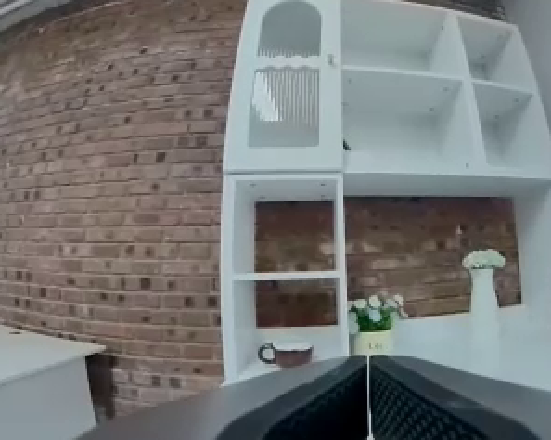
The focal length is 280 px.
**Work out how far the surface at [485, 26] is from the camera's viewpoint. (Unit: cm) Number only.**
70.3

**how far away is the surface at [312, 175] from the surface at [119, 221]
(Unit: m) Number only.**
0.800

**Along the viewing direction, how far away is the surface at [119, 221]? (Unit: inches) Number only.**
42.5

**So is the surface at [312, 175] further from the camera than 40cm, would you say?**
Yes.

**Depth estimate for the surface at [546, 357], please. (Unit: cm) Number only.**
43.7

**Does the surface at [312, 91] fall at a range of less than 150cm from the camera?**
Yes.

